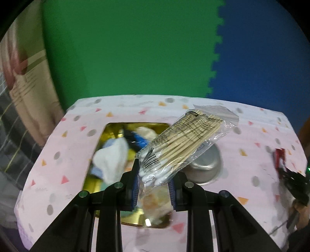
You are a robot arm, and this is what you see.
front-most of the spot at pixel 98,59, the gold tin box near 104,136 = gold tin box near 104,136
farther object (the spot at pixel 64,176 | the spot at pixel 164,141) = spot at pixel 64,176
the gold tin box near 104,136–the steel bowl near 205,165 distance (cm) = 25
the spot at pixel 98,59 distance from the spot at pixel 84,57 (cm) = 7
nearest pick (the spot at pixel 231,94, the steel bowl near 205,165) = steel bowl near 205,165
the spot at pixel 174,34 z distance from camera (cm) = 30
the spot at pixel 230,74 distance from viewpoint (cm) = 36
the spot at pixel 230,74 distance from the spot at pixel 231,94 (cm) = 9
